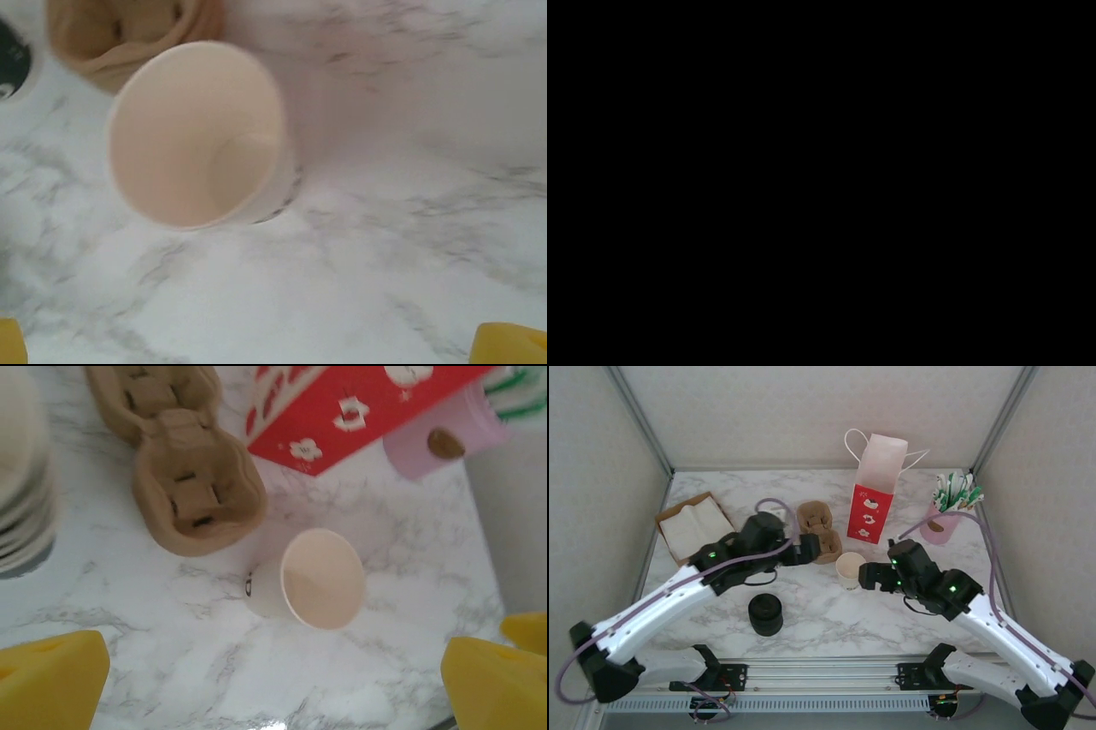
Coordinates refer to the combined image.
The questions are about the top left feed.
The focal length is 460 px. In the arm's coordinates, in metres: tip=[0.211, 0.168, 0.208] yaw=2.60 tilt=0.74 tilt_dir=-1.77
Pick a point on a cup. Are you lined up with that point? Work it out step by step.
Cup: at (201, 134)
Going straight down, the gripper lands at: (344, 307)
Gap right in the image ≈ -0.082 m
Gap up in the image ≈ 0.105 m
Image right, in the arm's axes = (cos(yaw), sin(yaw)) = (cos(2.60), sin(2.60)) = (-0.857, 0.516)
Image up, in the arm's axes = (-sin(yaw), cos(yaw)) = (-0.516, -0.857)
Move = gap right · image right + gap up · image up = -0.082 · (-0.857, 0.516) + 0.105 · (-0.516, -0.857) = (0.016, -0.132) m
Goal = tip + move = (0.211, 0.168) + (0.016, -0.132) = (0.227, 0.036) m
Distance to move = √(0.016² + (-0.132)²) = 0.133 m
Lined up (within 0.02 m)? 0.133 ≥ 0.02, so no
